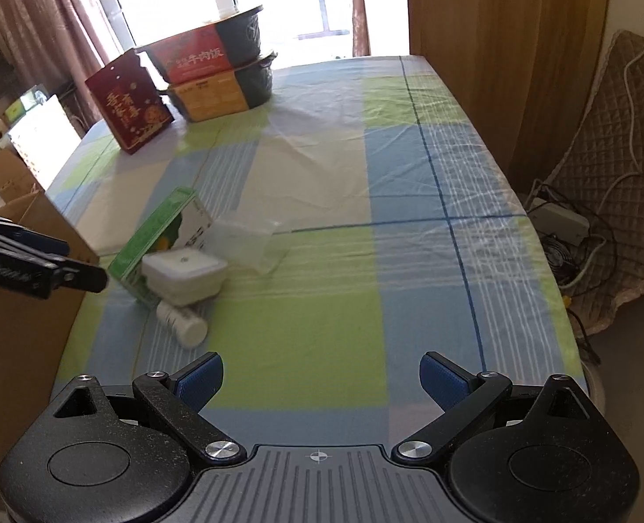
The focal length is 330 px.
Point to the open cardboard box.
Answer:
[19, 353]

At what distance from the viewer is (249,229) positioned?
13.34 inches

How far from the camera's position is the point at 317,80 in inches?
20.84

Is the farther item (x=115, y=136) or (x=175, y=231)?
(x=115, y=136)

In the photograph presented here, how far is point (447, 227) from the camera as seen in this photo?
0.992ft

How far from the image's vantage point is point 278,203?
1.161 ft

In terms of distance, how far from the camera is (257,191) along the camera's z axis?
1.220 ft

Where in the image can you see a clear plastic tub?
[249,240]

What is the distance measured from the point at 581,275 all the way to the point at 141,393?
2.271 feet

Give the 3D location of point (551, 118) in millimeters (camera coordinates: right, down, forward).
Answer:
(593, -378, 642)

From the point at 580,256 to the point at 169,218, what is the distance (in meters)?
0.79

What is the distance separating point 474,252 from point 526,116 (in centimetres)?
63.8

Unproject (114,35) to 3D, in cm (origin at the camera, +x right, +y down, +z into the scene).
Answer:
(-106.2, -118.9, 114.0)

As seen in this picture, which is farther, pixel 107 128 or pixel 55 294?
pixel 107 128

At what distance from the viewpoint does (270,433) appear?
8.48 inches

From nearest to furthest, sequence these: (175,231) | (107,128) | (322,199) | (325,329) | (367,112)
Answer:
(325,329)
(175,231)
(322,199)
(367,112)
(107,128)

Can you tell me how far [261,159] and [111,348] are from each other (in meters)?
0.29

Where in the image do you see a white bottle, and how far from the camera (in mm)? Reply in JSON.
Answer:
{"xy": [185, 324], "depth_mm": 253}

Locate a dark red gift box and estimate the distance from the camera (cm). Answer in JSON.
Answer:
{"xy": [132, 104], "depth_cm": 44.7}

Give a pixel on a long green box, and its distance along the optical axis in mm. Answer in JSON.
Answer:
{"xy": [157, 240], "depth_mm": 280}

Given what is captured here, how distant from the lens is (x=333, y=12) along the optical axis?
53.57 inches

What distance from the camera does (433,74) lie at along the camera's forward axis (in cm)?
50.1

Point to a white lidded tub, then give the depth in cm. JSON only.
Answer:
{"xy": [183, 275], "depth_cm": 25.1}
